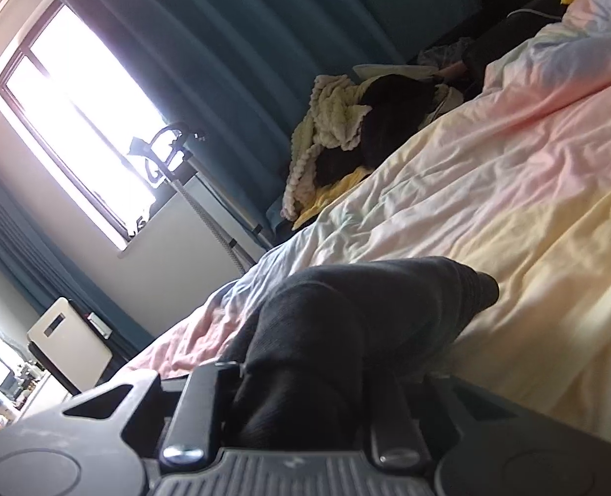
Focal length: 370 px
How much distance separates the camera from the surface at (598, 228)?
0.23 m or so.

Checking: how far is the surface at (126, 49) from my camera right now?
Close to 1.37 m.

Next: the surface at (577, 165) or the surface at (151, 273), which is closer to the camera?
The surface at (577, 165) is nearer the lens.

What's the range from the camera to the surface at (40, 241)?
It's about 1.67 m away.

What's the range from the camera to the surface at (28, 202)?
1.67 m or so.

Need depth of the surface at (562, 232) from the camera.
Looks like 0.26 m.

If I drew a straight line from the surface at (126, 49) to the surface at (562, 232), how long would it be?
My estimate is 1.77 m.

